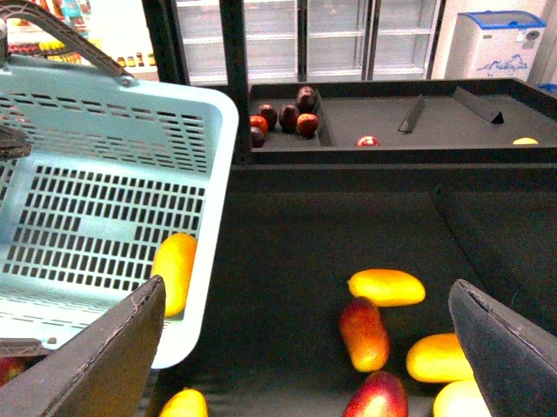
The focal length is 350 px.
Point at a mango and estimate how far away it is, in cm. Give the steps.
Position in the image: (360, 323)
Edges: (345, 342), (384, 327)
Size in the image = √((384 - 345)² + (342 - 327)²) = 42 px
Real size ≈ 6.0 cm
Distance = focal length · real size / size in the image = 350 · 6.0 / 42 = 50.0 cm
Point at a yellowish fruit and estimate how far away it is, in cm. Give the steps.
Position in the image: (389, 287)
Edges: (349, 287), (424, 287)
Size in the image = 424 - 349 = 75 px
Real size ≈ 12.4 cm
Distance = focal length · real size / size in the image = 350 · 12.4 / 75 = 57.9 cm
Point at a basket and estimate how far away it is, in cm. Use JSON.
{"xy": [126, 167], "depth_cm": 55.4}
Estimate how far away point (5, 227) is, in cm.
52.6
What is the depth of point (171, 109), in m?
0.41
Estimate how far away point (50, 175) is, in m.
0.55
